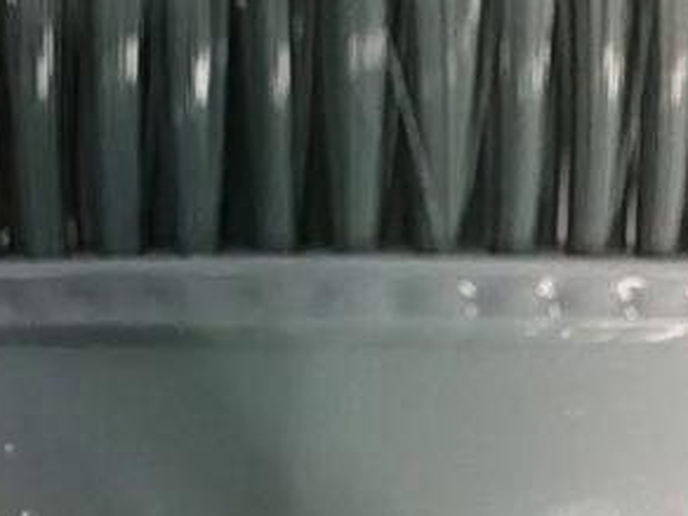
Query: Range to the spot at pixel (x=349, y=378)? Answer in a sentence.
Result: The range from the camera to the spot at pixel (x=349, y=378) is 2.6 inches.
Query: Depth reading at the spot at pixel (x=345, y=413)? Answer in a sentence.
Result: The spot at pixel (x=345, y=413) sits 2.6 inches from the camera.
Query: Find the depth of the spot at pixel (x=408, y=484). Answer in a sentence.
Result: Measured from the camera, the spot at pixel (x=408, y=484) is 2.7 inches away.
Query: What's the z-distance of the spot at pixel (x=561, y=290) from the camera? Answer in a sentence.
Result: Looking through the camera, the spot at pixel (x=561, y=290) is about 2.5 inches away.
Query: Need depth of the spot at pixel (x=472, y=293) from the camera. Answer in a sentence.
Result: In camera coordinates, the spot at pixel (x=472, y=293) has a depth of 2.5 inches.
